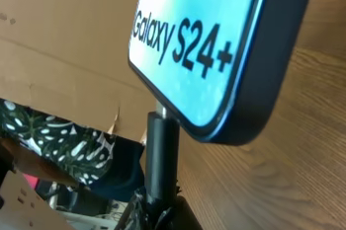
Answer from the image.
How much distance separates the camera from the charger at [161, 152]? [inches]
3.2 inches
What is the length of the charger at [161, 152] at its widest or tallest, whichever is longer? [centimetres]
2.3 centimetres
